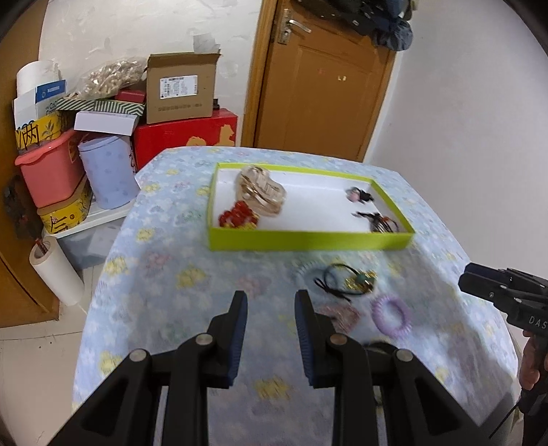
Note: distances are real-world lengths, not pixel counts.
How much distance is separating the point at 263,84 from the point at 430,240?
0.905 metres

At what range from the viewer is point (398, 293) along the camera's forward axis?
229mm

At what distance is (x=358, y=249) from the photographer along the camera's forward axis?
0.272 m

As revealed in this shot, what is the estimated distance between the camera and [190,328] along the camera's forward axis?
6.46 inches

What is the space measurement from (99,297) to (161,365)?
6.49 inches

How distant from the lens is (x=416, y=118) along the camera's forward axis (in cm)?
108.0

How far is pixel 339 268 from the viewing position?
0.807 ft

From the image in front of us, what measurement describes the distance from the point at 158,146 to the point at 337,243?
718mm

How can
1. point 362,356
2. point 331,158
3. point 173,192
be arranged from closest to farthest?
point 362,356
point 173,192
point 331,158

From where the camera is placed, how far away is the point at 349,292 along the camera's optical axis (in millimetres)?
211

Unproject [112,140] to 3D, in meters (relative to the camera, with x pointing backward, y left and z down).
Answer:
(-0.514, 0.488, -0.264)

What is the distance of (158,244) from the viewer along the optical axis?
228 millimetres

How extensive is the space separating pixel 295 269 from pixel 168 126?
2.292ft

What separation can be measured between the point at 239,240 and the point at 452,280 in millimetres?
328

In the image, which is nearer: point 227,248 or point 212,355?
point 212,355

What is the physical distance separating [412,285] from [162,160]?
18.52 inches

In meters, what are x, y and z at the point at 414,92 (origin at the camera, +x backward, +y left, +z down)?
(-1.025, -0.892, -0.849)

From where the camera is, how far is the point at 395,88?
1.140m

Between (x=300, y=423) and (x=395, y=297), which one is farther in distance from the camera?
(x=395, y=297)

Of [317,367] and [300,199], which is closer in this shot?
[317,367]

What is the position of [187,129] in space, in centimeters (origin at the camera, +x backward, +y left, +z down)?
(-70.8, 30.9, -34.3)

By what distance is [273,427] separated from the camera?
4.35 inches

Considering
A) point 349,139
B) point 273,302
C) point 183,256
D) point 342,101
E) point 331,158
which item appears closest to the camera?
point 273,302
